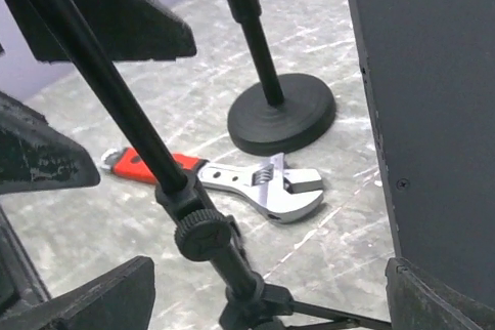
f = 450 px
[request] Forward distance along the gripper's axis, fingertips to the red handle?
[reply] 231 mm.
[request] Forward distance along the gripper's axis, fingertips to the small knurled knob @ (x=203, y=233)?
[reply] 20 mm.
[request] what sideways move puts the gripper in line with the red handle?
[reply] Left by 147 mm.
